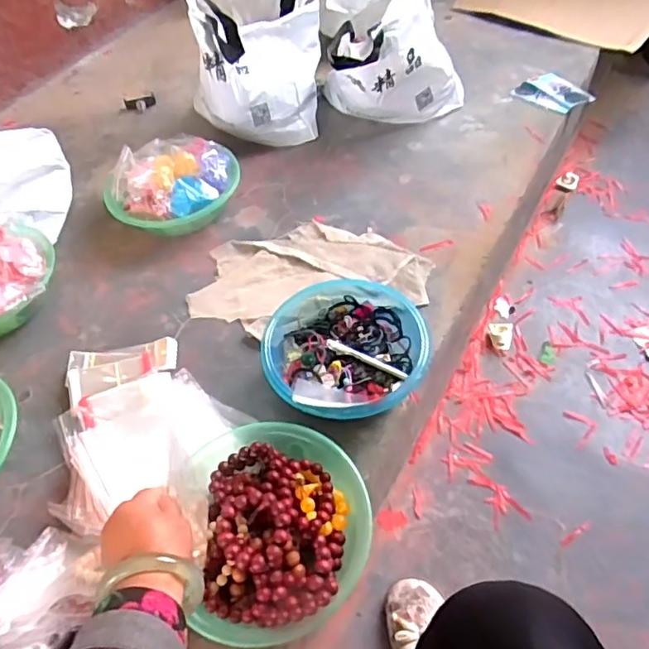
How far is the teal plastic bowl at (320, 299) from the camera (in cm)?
80.2
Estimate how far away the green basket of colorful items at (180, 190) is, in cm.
101.1
